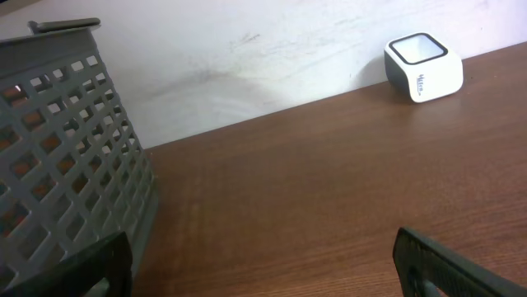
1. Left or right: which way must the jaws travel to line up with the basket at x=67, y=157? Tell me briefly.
Left.
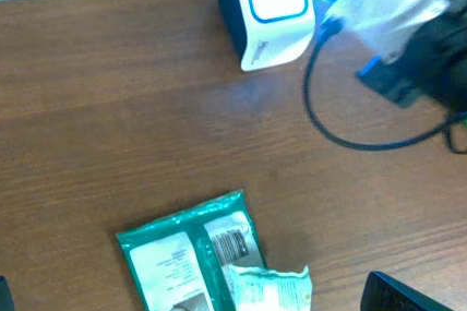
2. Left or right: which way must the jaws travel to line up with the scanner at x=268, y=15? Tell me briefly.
Right.
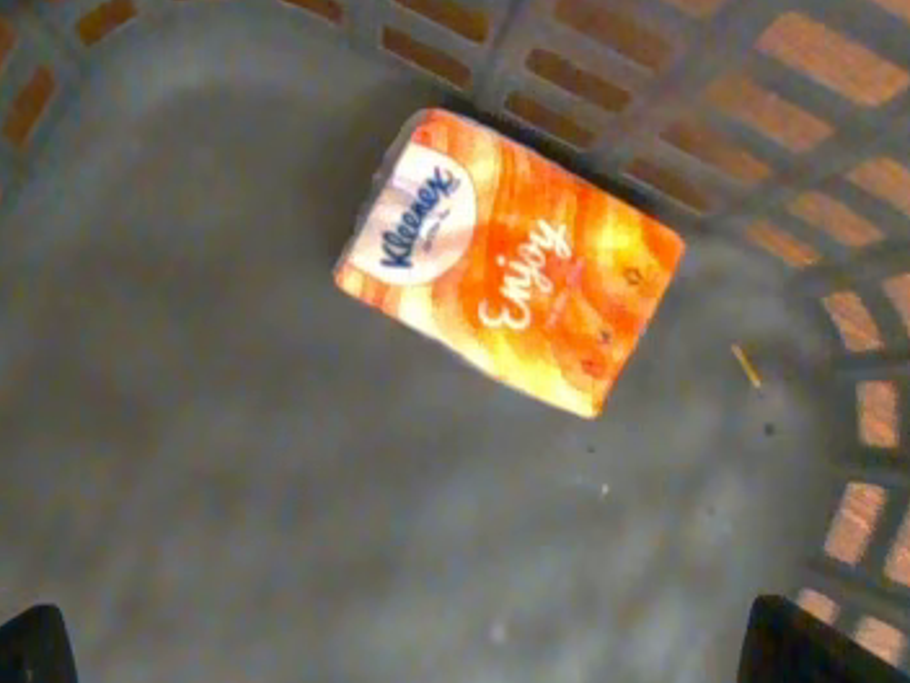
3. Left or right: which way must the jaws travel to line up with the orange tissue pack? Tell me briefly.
Right.
